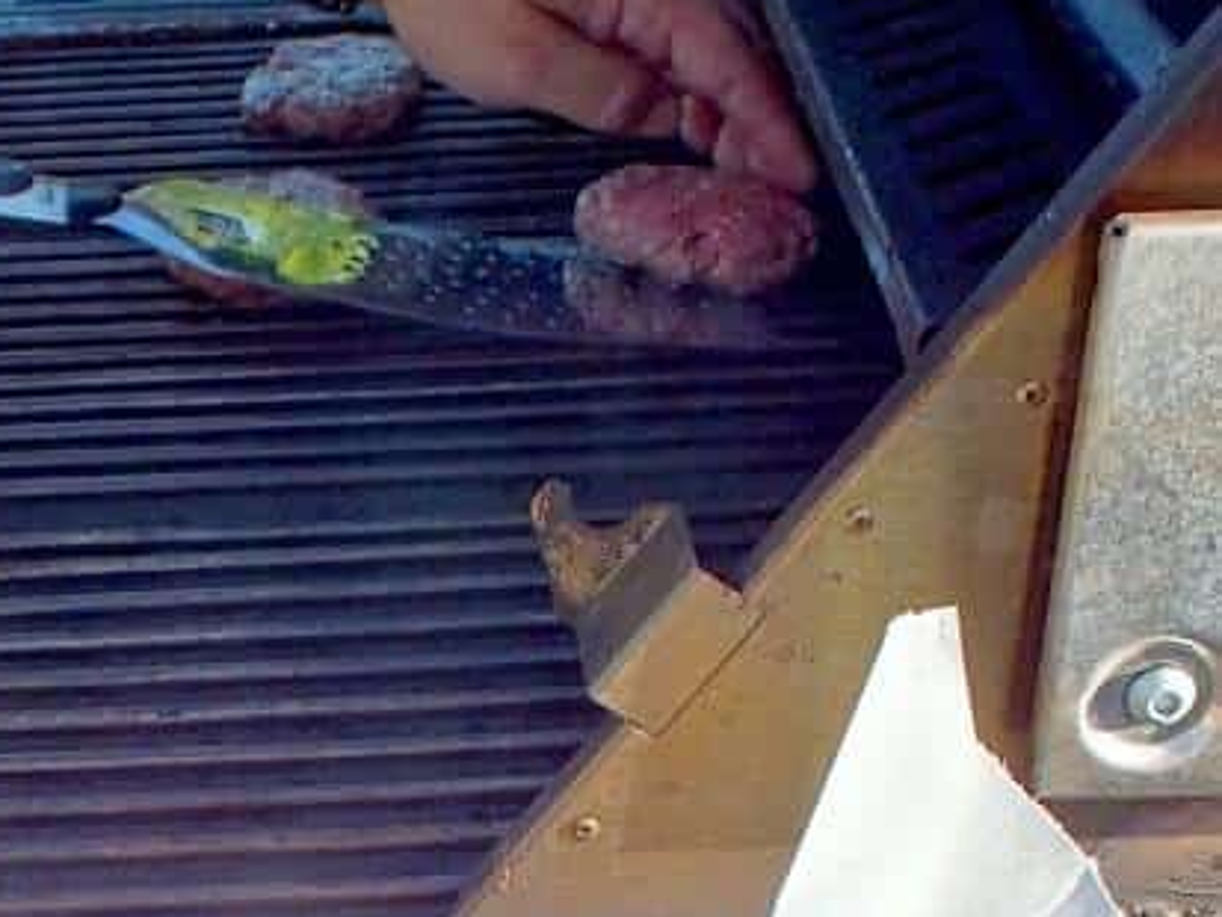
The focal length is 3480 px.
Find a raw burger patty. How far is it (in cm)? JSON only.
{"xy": [696, 226], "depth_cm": 108.6}
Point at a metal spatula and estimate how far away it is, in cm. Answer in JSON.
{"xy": [335, 249], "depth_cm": 109.7}
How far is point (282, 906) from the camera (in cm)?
87.8
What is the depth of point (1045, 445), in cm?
80.6
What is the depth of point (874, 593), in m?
0.83
